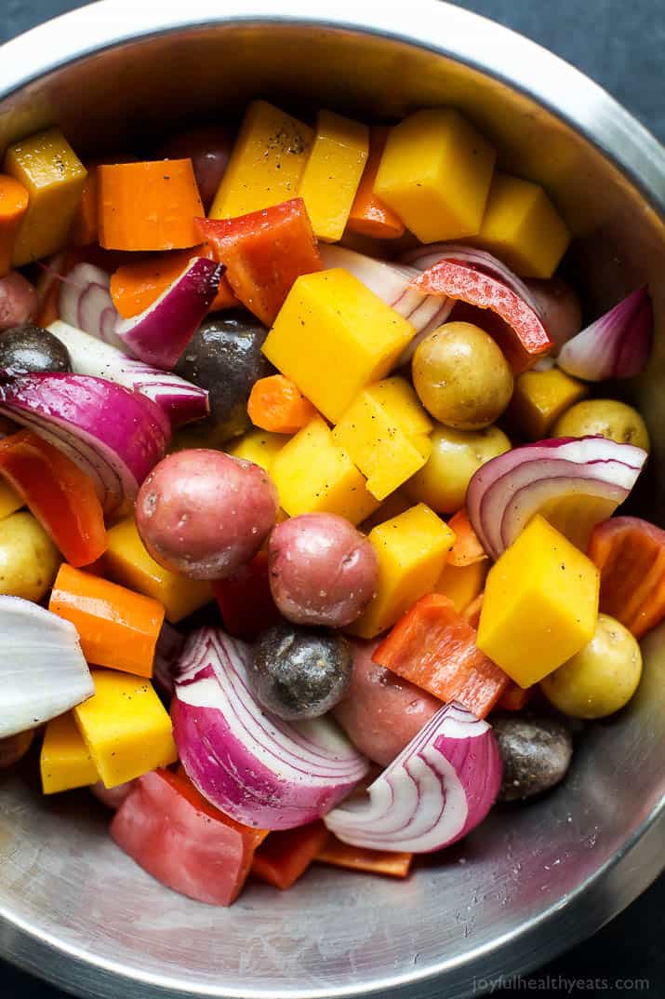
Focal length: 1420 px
gripper opening for the butternut squash cube seen at x=538, y=604	29 millimeters
longest side of the butternut squash cube seen at x=538, y=604	42 millimeters
the red skinned potato seen at x=205, y=512 measured width	33 millimeters
depth reading for the red skinned potato seen at x=205, y=512	356 millimeters
width (the baby potato seen at x=462, y=377)	29 millimeters
